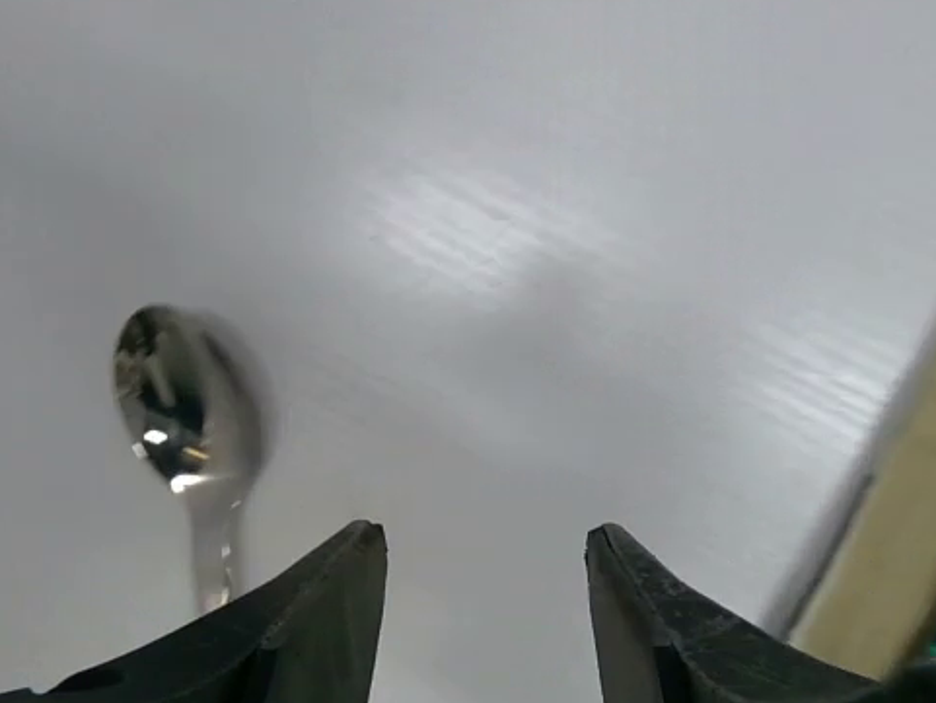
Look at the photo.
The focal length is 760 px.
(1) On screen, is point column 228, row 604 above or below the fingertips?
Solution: below
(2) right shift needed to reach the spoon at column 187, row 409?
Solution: no
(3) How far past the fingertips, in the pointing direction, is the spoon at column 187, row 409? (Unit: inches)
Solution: 2.8
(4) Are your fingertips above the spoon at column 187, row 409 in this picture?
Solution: no
